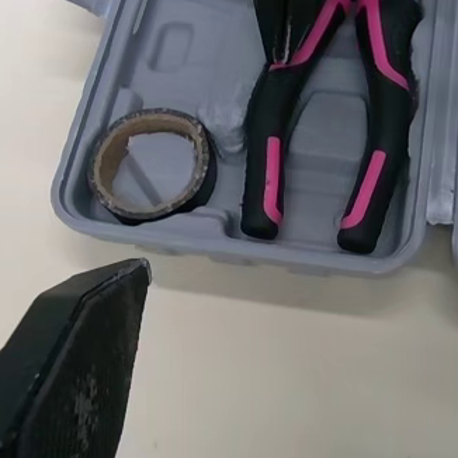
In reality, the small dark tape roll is 0.044 m wide.
